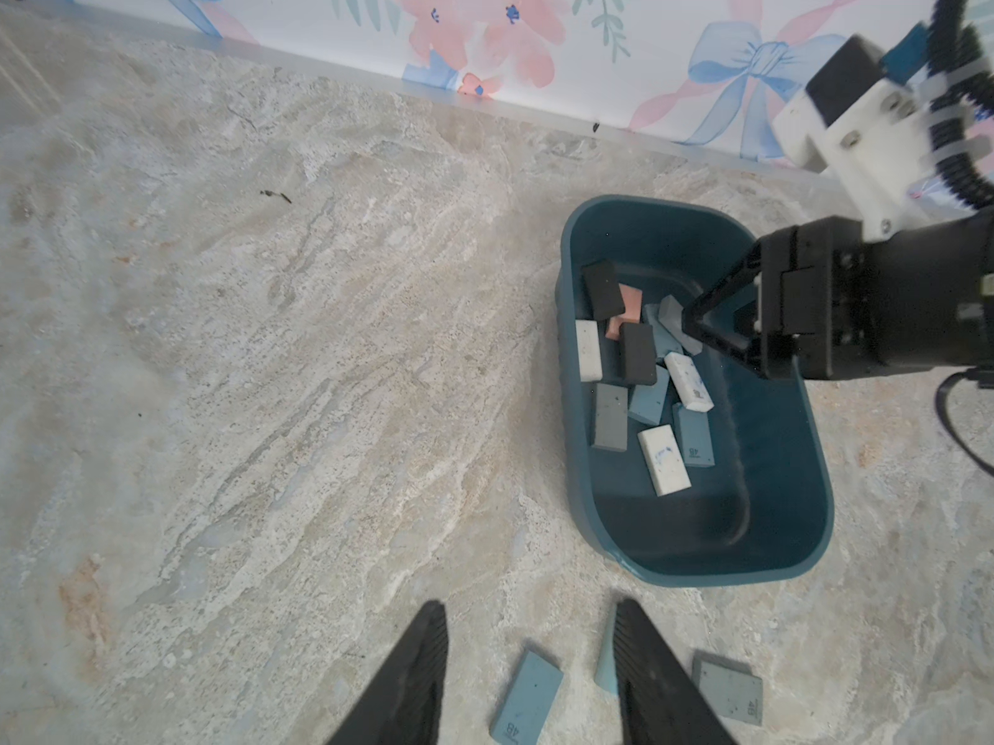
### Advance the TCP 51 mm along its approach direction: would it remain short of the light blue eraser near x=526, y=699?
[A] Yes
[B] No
A

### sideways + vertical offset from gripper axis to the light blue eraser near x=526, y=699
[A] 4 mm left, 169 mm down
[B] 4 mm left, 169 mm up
A

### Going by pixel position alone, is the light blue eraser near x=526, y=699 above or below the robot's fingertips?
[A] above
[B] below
B

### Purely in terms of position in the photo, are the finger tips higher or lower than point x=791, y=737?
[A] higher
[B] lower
A

